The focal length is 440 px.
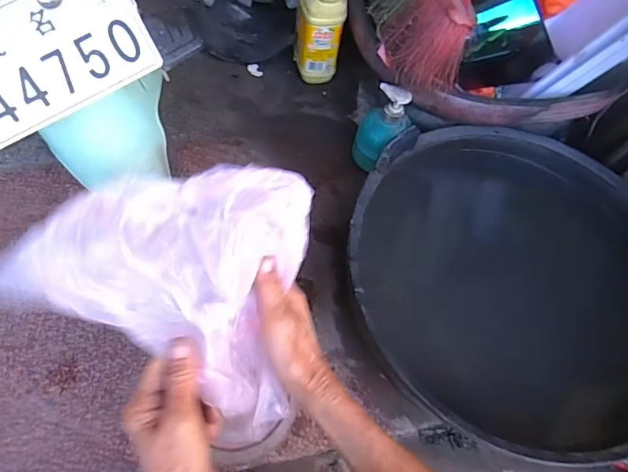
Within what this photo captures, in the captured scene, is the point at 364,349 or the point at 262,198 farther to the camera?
the point at 364,349

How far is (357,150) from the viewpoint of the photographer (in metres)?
0.752

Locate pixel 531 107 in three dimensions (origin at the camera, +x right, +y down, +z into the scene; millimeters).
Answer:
(306, -187, 663)

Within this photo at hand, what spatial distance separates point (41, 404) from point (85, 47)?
487 millimetres

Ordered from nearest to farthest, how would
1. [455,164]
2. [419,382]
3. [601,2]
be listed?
[601,2]
[419,382]
[455,164]

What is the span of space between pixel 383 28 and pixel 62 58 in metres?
0.449

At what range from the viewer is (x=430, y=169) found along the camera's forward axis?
1.307 m

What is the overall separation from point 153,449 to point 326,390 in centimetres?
13.8

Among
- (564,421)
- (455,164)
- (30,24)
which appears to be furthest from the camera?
(455,164)

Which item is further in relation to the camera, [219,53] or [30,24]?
[219,53]

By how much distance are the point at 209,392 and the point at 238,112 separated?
0.583m

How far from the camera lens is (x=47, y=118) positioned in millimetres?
339

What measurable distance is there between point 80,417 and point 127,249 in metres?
0.371

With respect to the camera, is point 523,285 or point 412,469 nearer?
point 412,469

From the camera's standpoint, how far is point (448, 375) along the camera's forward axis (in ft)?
3.364

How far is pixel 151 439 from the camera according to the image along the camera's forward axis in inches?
12.32

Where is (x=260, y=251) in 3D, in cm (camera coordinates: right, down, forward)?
(-4.6, 1.2, 37.0)

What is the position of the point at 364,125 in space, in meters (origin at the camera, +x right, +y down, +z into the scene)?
(0.078, -0.182, 0.722)

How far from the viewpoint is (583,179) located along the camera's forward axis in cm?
72.9

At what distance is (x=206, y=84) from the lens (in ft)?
2.728

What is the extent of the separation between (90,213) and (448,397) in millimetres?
874

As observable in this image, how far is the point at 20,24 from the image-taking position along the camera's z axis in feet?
0.980

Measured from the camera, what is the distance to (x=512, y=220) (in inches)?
37.33
